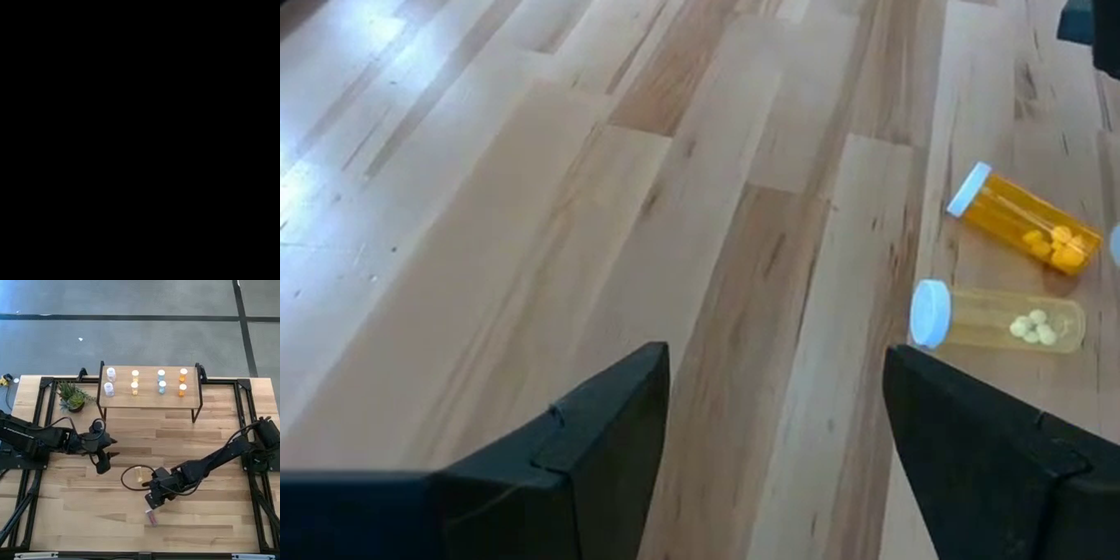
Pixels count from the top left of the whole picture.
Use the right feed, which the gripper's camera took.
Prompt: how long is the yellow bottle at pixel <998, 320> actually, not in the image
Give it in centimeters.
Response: 7.5 cm

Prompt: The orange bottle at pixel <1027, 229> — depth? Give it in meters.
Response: 0.240 m

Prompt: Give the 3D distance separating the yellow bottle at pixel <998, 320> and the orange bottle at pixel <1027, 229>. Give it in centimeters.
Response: 4.7 cm

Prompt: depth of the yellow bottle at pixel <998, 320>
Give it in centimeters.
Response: 22.7 cm

